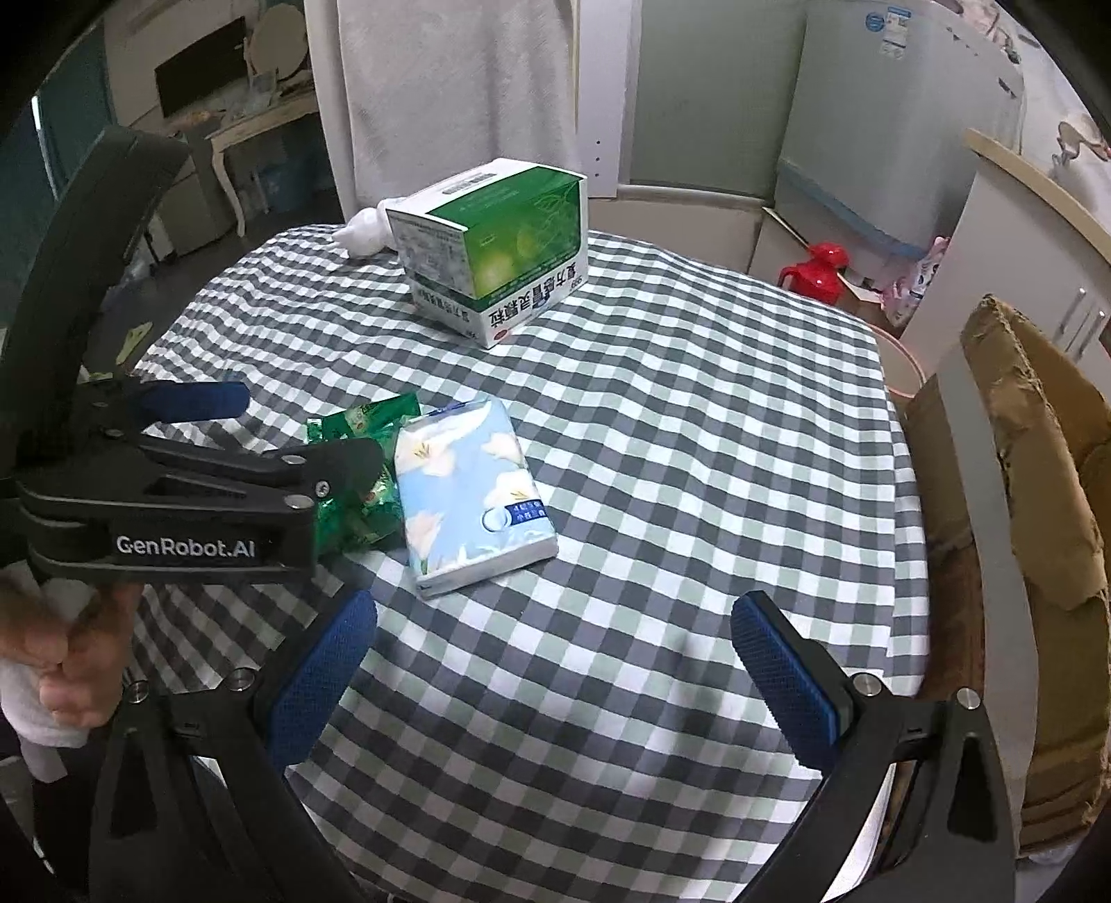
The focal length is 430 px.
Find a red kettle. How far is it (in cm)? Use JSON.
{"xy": [816, 280], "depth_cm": 71.7}
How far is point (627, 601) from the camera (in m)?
0.148
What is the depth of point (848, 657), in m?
0.128
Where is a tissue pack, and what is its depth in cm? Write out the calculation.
Position in the image: (476, 515)
Endpoints: (405, 514), (529, 472)
Size in the image = sqrt((529 - 405)**2 + (514 - 472)**2) = 131 px
Actual size ~ 4.8 cm
Distance = focal length * actual size / size in the image = 430 * 4.8 / 131 = 15.8 cm
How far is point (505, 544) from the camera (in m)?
0.140
